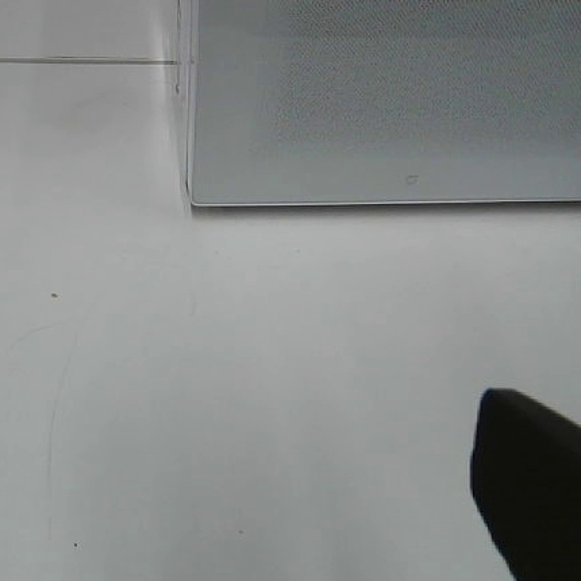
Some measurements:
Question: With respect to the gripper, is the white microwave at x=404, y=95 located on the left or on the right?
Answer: Right for the white microwave at x=404, y=95.

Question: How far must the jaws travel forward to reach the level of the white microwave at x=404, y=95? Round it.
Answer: It's 39 cm.

